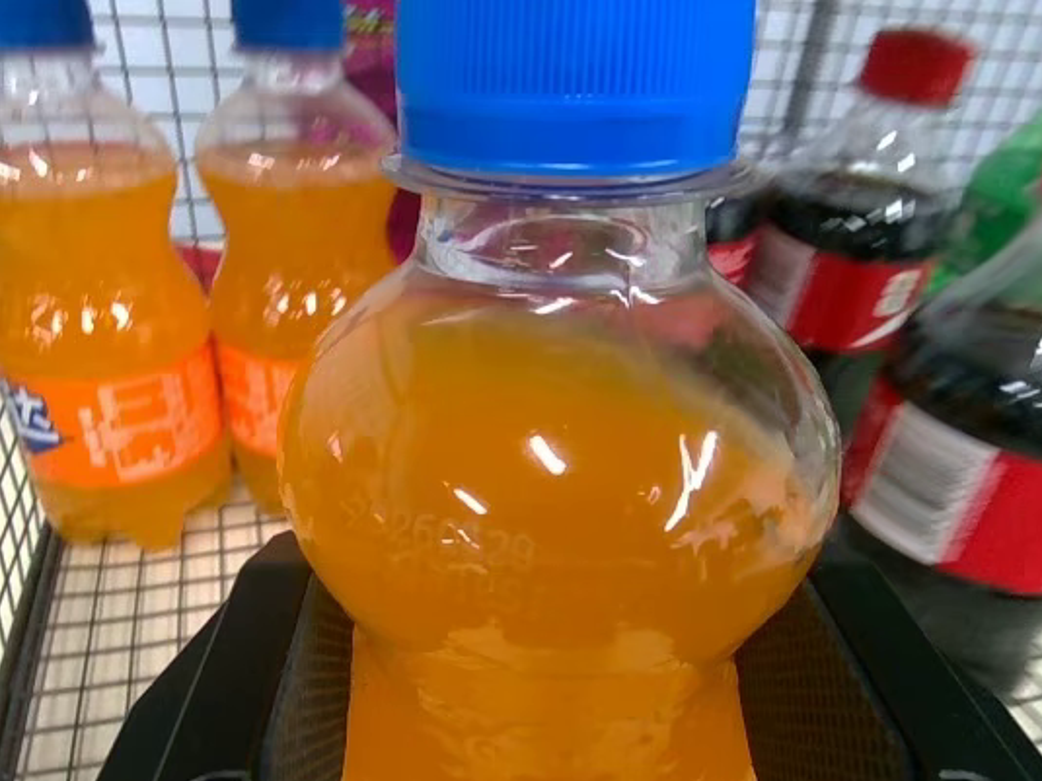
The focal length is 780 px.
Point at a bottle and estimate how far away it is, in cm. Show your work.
Location: (552, 645)
Edge pixels: (281, 467), (836, 467)
Span in pixels = 836 - 281 = 555 px
True span ≈ 5.3 cm
Depth = focal length · true span / span in pixels = 780 · 5.3 / 555 = 7.4 cm
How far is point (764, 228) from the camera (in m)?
0.260
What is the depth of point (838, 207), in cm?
24.8
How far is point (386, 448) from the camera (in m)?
0.067
